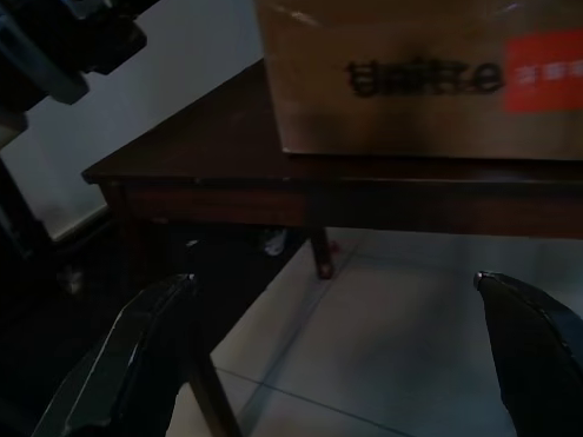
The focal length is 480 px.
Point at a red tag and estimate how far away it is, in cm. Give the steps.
Location: (561, 71)
Endpoints: (572, 31), (576, 109)
Apparent span = √((576 − 572)² + (109 − 31)²) = 78 px
Physical span ≈ 5.9 cm
Depth = focal length × physical span / apparent span = 480 × 5.9 / 78 = 36.3 cm
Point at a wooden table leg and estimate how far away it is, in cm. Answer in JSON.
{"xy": [319, 243], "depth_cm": 118.9}
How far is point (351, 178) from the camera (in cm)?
44.4
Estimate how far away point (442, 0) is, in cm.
35.7
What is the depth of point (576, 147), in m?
0.38
